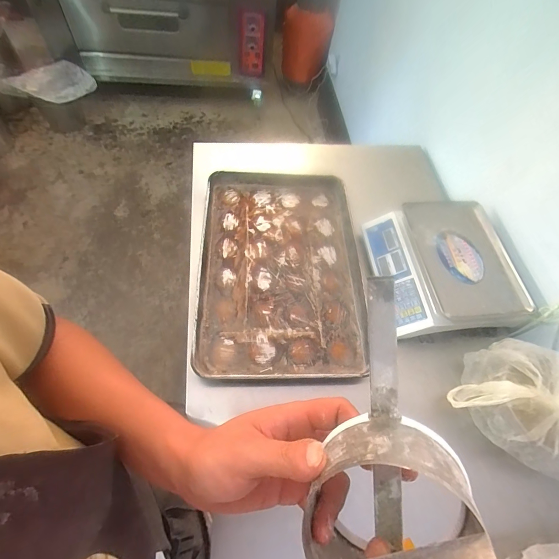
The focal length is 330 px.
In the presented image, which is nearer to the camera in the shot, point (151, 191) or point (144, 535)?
point (144, 535)

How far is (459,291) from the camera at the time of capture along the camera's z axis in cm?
76.6

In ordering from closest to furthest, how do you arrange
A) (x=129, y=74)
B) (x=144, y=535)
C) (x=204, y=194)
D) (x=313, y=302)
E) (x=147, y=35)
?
(x=144, y=535) → (x=313, y=302) → (x=204, y=194) → (x=147, y=35) → (x=129, y=74)

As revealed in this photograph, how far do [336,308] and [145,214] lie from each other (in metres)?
1.51

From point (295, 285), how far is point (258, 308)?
0.12 m

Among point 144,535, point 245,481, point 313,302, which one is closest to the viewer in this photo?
point 245,481

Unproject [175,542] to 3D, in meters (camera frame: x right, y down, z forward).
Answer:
(-0.109, 0.276, 0.346)

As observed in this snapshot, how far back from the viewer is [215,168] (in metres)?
0.99

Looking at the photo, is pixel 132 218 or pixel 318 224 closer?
pixel 318 224

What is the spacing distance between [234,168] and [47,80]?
5.706 ft

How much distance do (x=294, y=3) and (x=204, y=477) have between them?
2.75 metres

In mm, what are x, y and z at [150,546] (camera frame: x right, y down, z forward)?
(-113, 234, 288)

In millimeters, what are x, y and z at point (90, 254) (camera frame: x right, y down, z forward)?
(-1037, -137, 1804)

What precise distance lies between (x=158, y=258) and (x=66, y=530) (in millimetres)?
1697

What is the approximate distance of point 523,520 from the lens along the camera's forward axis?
0.68 meters

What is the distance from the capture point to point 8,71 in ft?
6.82

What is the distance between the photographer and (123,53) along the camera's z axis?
2.18 metres

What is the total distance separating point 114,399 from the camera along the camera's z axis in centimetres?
29.8

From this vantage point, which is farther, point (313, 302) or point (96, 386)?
point (313, 302)

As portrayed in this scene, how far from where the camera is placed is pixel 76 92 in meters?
2.00

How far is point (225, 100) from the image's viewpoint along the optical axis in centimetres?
246.2

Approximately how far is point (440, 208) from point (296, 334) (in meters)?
0.52

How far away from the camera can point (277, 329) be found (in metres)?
0.79
